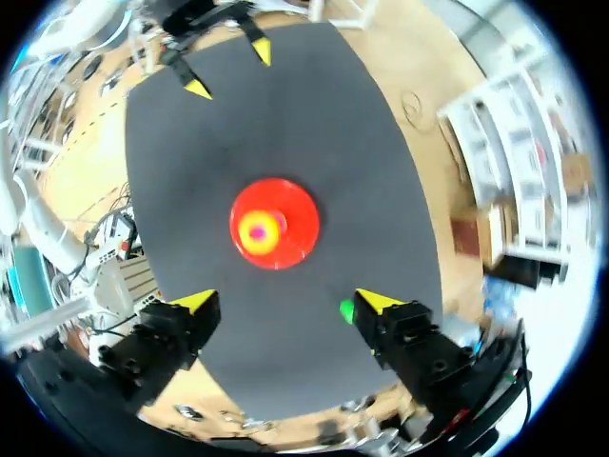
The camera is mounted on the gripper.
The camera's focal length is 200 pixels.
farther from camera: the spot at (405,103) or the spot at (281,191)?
The spot at (405,103)
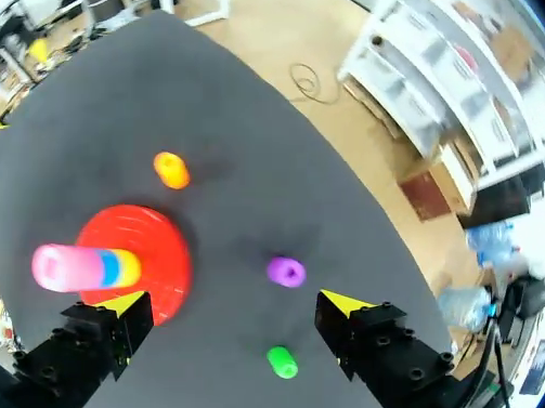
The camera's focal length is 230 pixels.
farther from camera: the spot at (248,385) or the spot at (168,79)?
The spot at (168,79)
